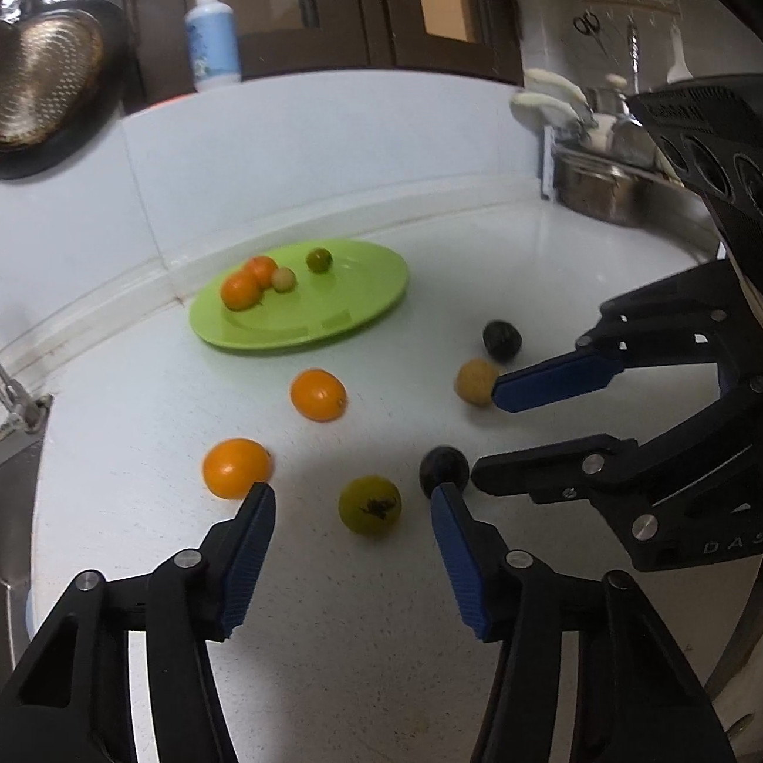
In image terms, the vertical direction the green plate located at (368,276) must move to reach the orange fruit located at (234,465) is down.
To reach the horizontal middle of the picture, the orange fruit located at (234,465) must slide right.
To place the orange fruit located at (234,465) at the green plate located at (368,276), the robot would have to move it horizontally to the right in the image.
